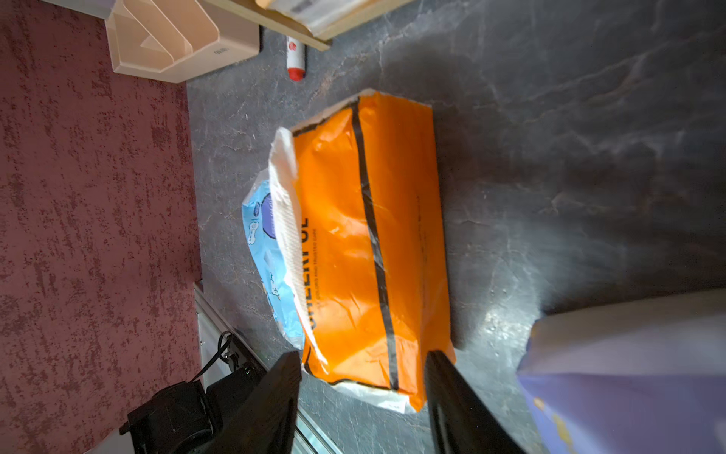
Prompt: Suppose a person claims the orange pack at column 354, row 177 is farther from the lens than the light blue pack at column 258, row 220. Is that person wrong or right? Format: JSON
Response: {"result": "wrong"}

Prompt: If this image were rotated 180 degrees, which side of the gripper would the light blue pack at column 258, row 220 be on, left or right? Format: JSON
Response: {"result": "right"}

